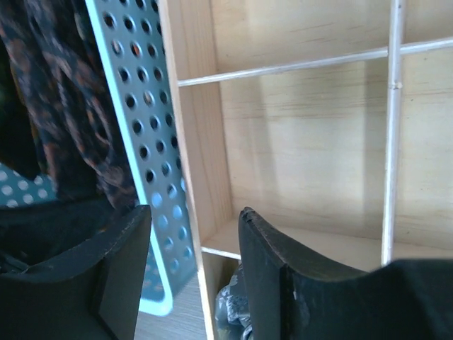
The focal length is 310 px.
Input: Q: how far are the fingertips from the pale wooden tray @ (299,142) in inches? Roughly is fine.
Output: 4 inches
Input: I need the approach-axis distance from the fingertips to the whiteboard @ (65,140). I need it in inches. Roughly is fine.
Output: Not in frame
